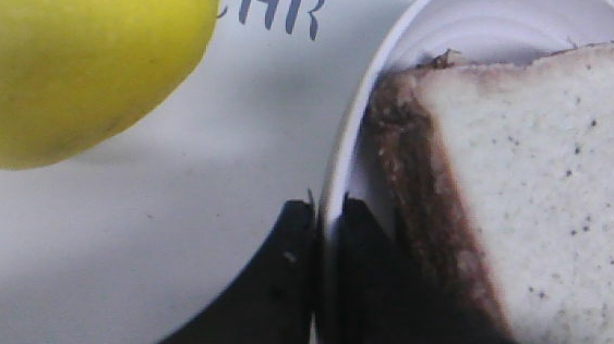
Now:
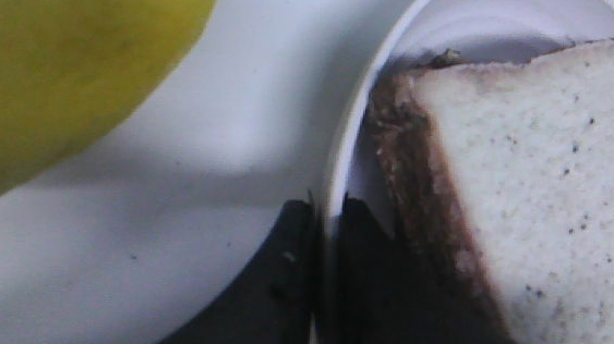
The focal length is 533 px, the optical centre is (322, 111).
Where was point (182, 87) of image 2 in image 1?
[189, 105]
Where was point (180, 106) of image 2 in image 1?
[187, 118]
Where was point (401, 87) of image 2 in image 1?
moved
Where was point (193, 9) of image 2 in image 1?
[195, 44]
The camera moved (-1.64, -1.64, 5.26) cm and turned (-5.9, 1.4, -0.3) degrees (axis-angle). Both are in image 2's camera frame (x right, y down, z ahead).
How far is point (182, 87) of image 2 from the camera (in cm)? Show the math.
Same point in image 1: (189, 105)
Lens distortion: small
With the camera's turn undone = (189, 105) rotated by (5.9, -1.4, 0.3) degrees = (174, 49)
Disparity in y = 49 - 87 = -38 px
Pixels from centre = 49 - 111 = -62 px
Depth = (focal length * move down - pixels from centre * move ahead) / disparity = (533 * (-1.64) - (-62) * 5.26) / (-38) = (-874.12 - (-326.12)) / (-38) = -548 / (-38) = 14.4 cm
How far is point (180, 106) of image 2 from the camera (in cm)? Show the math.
Same point in image 1: (187, 118)
Lens distortion: small
With the camera's turn undone = (187, 118) rotated by (5.9, -1.4, 0.3) degrees = (173, 62)
Disparity in y = 62 - 106 = -44 px
Pixels from centre = 62 - 111 = -49 px
Depth = (focal length * move down - pixels from centre * move ahead) / disparity = (533 * (-1.64) - (-49) * 5.26) / (-44) = (-874.12 - (-257.74)) / (-44) = -616.38 / (-44) = 14.0 cm
